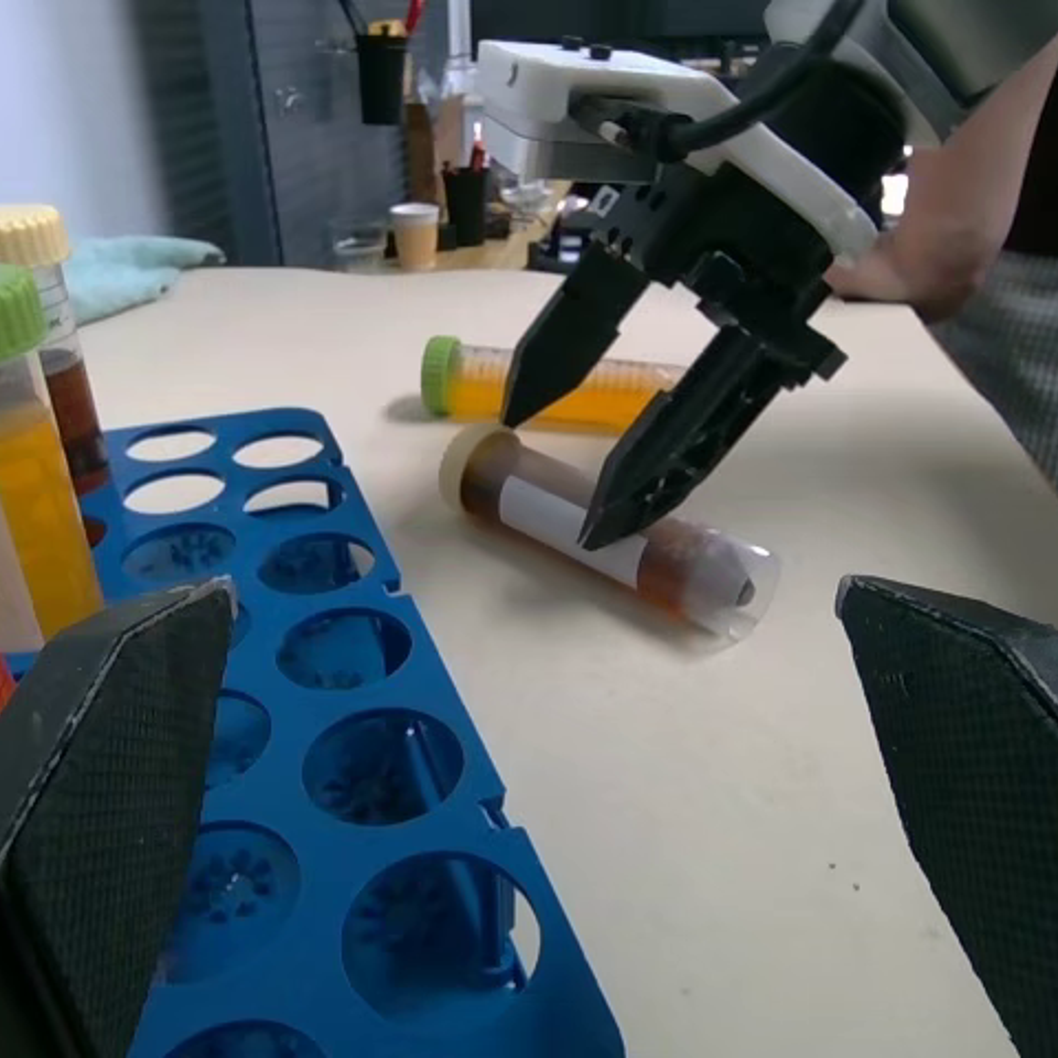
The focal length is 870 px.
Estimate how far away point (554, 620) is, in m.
0.256
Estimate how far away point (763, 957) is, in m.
0.162
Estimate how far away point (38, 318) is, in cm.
17.5
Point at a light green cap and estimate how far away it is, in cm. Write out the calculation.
Pixel: (444, 351)
Endpoints: (430, 412), (445, 336)
Size in the image = sqrt((445 - 430)^2 + (412 - 336)^2) = 77 px
Real size: about 3.6 cm
Distance from the camera = focal length * real size / size in the image = 870 * 3.6 / 77 = 40.7 cm
